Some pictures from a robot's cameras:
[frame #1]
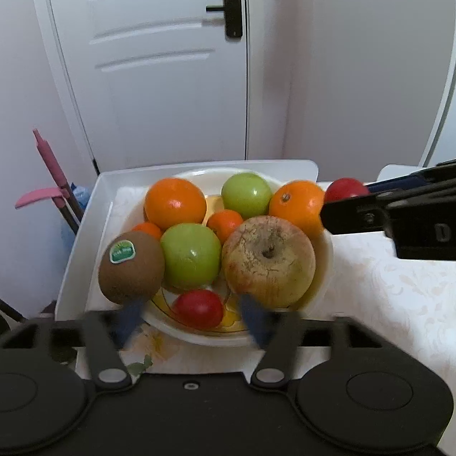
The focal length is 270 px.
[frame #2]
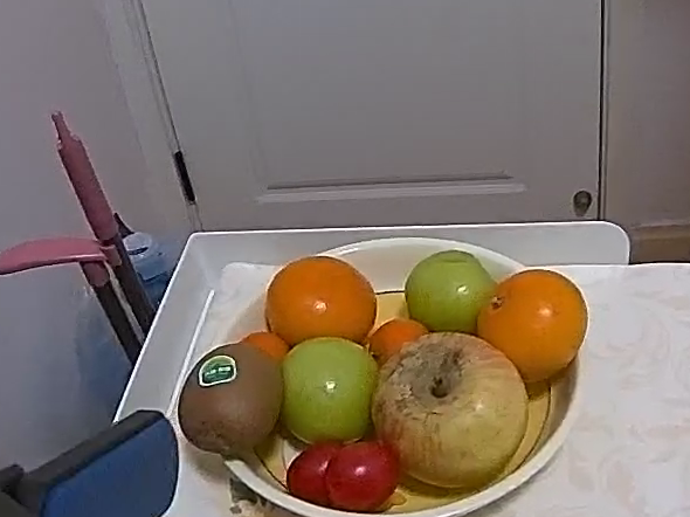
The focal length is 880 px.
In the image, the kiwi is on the left.
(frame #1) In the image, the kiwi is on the left.
